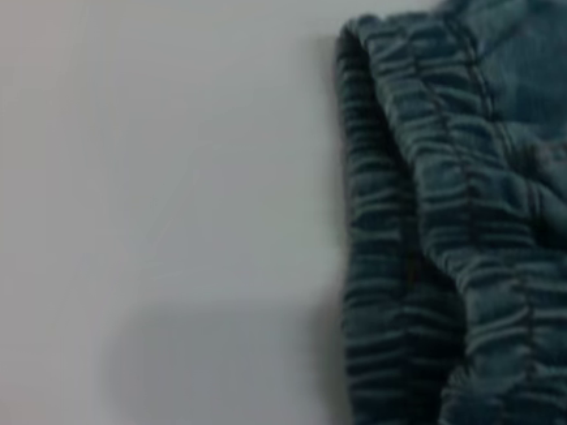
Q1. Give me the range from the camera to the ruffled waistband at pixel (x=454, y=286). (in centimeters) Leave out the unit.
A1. 24.6

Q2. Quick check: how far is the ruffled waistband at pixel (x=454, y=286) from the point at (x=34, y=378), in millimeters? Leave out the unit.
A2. 127

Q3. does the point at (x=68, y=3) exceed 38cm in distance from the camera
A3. no

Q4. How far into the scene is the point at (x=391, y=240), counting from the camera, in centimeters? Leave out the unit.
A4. 25.3

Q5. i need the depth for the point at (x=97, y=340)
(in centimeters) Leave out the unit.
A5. 23.1

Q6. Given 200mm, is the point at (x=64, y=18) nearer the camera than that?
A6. no

